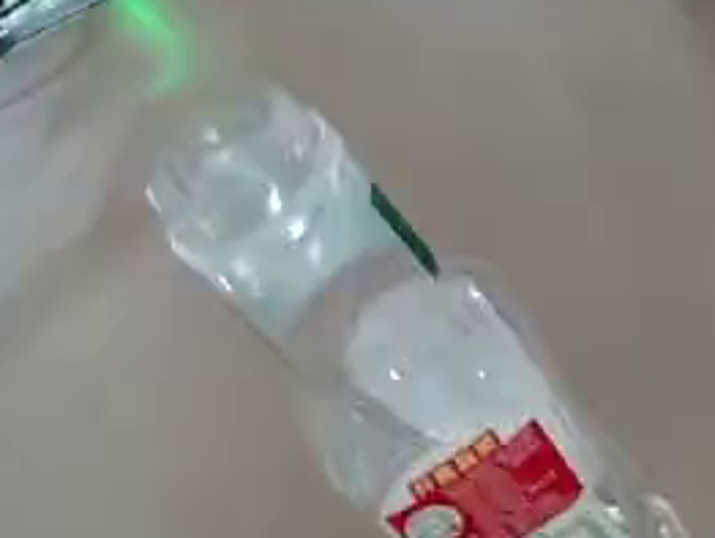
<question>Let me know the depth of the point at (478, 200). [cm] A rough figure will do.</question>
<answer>52</answer>
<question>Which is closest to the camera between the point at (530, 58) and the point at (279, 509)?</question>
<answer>point at (279, 509)</answer>
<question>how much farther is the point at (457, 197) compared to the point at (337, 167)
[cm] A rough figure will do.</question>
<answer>31</answer>
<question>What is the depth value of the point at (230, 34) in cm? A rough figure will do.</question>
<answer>90</answer>
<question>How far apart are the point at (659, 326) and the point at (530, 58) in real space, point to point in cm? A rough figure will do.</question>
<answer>24</answer>
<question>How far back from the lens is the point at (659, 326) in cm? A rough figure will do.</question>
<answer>39</answer>
